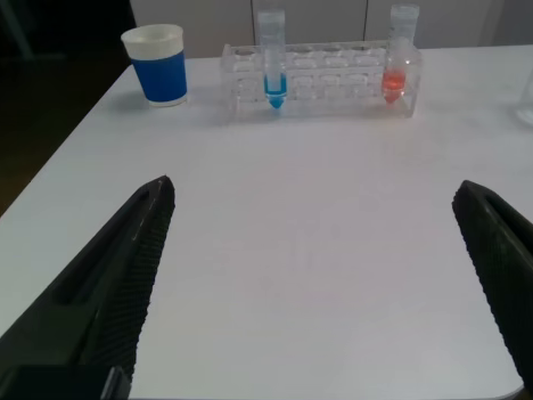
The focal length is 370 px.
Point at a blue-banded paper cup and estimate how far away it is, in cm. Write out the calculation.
Position in the image: (163, 80)
Edges: (151, 26), (156, 105)
Size in pixels = √((156 - 151)² + (105 - 26)²) = 79 px
True size ≈ 10.5 cm
Distance = focal length · true size / size in pixels = 370 · 10.5 / 79 = 49.2 cm
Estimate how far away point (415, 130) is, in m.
0.438
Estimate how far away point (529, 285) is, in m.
0.081
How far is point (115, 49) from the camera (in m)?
2.971
